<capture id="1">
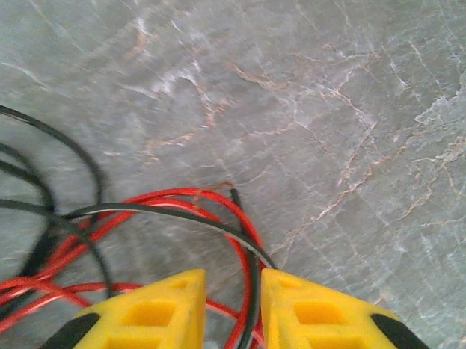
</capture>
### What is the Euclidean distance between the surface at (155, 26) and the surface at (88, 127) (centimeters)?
6 cm.

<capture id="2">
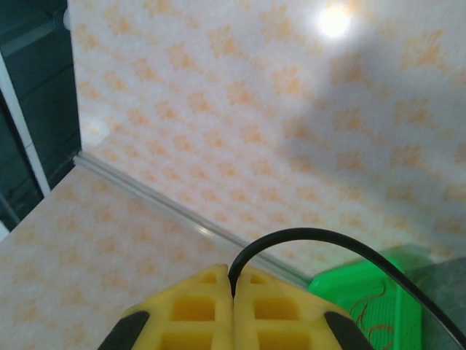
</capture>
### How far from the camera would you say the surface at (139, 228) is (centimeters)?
85 cm.

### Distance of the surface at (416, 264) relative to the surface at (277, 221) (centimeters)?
35 cm.

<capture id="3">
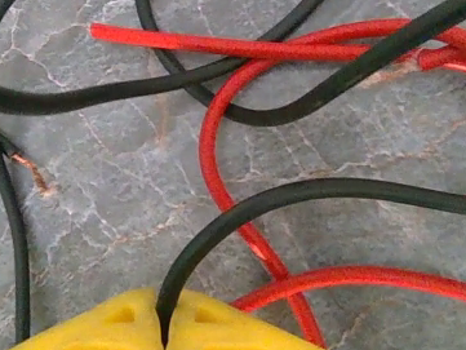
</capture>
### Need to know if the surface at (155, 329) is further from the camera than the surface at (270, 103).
No.

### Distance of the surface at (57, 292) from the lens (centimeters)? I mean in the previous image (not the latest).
70 cm.

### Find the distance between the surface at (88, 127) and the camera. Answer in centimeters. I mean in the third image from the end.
13 cm.

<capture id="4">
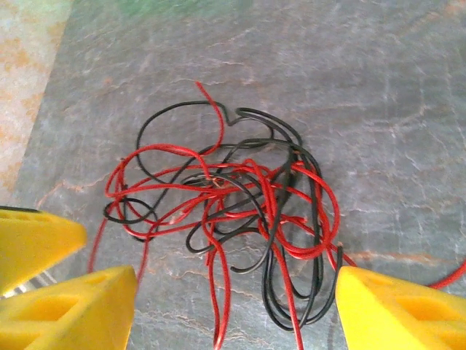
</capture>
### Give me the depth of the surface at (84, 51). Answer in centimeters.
43 cm.

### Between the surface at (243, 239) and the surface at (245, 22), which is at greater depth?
The surface at (245, 22).

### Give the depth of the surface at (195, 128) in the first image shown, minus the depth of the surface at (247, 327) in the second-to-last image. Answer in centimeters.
5 cm.

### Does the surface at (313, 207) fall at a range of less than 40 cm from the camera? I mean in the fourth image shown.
Yes.

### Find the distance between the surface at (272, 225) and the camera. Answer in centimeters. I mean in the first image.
13 cm.

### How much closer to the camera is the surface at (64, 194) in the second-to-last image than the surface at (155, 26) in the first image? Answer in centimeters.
2 cm.

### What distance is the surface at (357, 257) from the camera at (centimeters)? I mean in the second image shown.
76 cm.

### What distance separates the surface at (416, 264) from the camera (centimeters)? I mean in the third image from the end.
69 cm.

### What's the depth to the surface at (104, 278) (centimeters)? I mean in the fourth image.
8 cm.

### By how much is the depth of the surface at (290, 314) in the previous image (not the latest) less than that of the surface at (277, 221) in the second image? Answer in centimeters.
67 cm.

